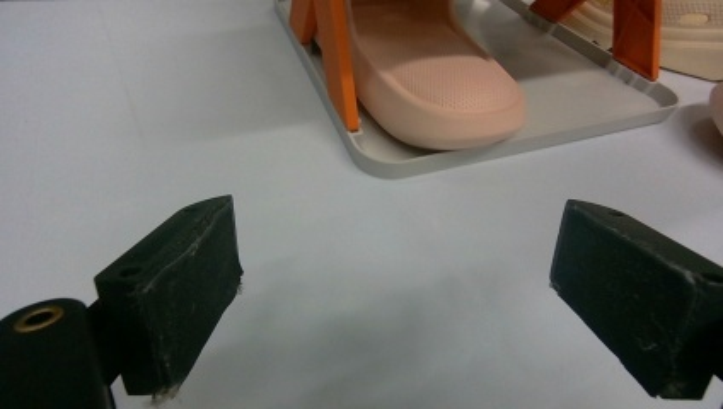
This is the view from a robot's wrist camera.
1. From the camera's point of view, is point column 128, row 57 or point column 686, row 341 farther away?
point column 128, row 57
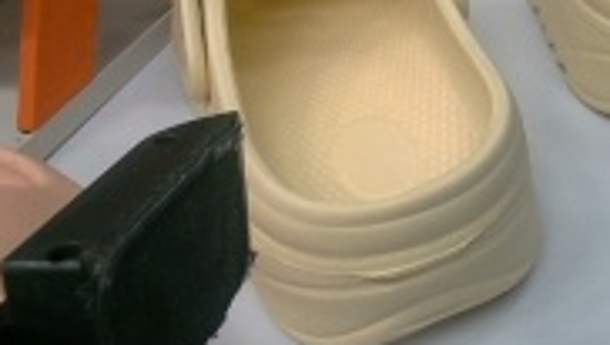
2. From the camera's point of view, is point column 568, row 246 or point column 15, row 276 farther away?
point column 568, row 246
